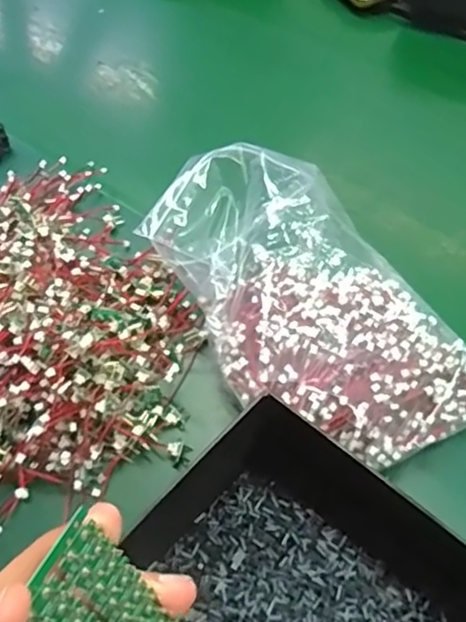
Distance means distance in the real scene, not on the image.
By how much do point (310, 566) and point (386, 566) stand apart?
0.04 meters

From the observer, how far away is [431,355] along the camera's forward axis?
0.36 metres

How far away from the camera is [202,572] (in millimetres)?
308

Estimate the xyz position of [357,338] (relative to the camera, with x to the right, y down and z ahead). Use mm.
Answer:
(73, 16, 362)

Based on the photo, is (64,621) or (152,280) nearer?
(64,621)

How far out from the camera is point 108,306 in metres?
0.41

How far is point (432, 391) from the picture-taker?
361 millimetres

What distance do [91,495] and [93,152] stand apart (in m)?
1.11

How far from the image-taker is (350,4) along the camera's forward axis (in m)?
0.69

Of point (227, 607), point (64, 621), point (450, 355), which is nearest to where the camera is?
point (64, 621)

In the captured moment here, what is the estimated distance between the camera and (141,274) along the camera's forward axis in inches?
17.59

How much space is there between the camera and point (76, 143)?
1.41m

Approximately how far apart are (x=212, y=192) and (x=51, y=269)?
12.0 centimetres

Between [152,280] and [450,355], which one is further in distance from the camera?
[152,280]

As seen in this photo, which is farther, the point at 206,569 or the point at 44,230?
the point at 44,230

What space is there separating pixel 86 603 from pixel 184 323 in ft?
0.87

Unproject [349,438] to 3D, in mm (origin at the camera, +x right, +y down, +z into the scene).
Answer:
(67, 72, 357)

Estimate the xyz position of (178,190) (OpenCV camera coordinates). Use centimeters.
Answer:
(-3.4, -7.6, 39.9)

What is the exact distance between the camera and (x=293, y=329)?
14.66 inches

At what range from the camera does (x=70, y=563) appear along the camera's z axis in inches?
7.12

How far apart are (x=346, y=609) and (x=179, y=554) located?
3.32 inches

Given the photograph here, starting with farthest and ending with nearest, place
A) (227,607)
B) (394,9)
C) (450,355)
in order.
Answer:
(394,9), (450,355), (227,607)

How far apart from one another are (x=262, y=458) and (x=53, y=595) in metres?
0.18
